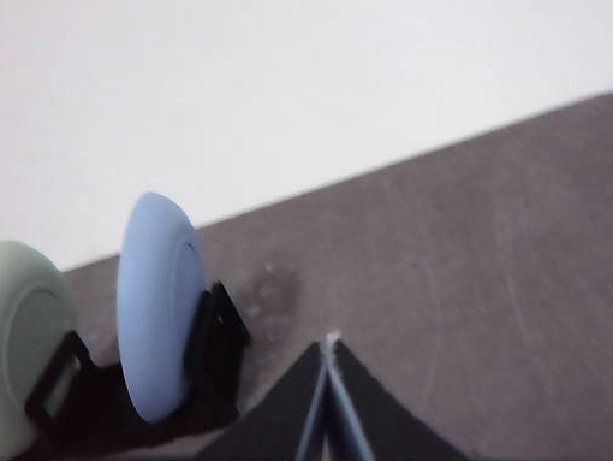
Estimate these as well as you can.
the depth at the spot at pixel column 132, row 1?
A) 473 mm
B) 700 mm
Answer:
B)
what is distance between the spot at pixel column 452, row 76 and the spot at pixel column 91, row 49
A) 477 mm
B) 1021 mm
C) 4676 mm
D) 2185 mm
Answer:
A)
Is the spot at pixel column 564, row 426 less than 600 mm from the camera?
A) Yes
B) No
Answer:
A)
